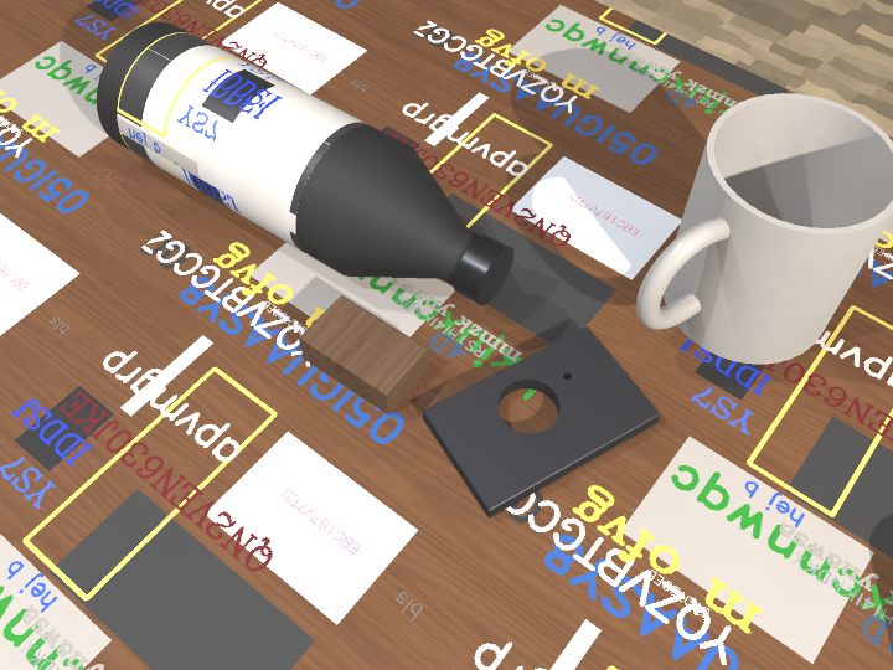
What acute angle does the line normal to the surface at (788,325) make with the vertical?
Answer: 90°
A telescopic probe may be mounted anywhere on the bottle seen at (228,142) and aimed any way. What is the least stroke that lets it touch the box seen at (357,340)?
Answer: 1.1 cm
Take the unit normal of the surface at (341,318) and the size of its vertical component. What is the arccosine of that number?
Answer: 0°
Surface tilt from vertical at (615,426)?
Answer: 90°
